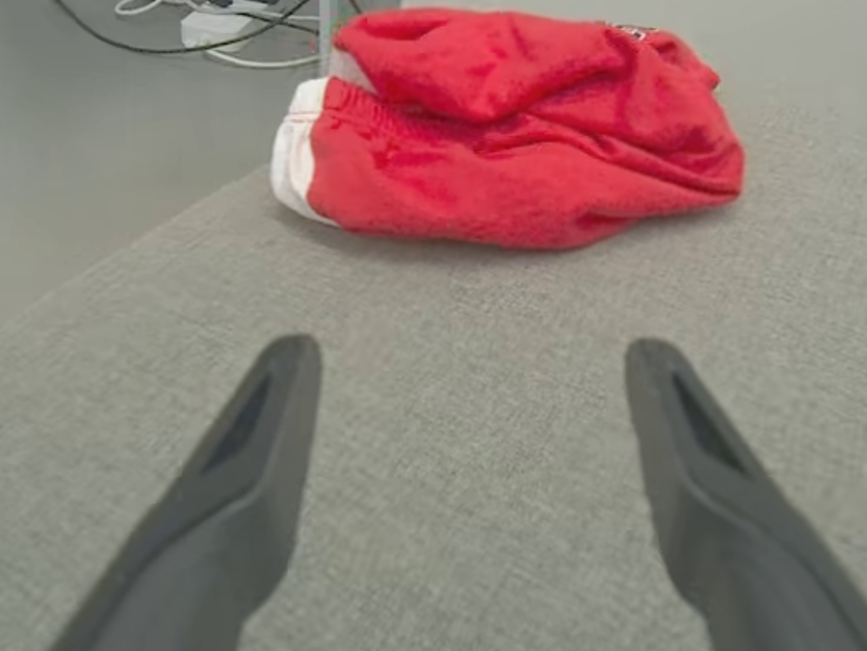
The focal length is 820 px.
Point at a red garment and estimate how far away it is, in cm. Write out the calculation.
Position in the image: (518, 130)
Edge pixels: (289, 108), (742, 151)
Size in the image = sqrt((742 - 289)^2 + (151 - 108)^2) = 455 px
True size: about 16.9 cm
Distance from the camera = focal length * true size / size in the image = 820 * 16.9 / 455 = 30.5 cm
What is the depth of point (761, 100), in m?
0.425
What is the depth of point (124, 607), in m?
0.067
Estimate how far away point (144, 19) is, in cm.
143.0
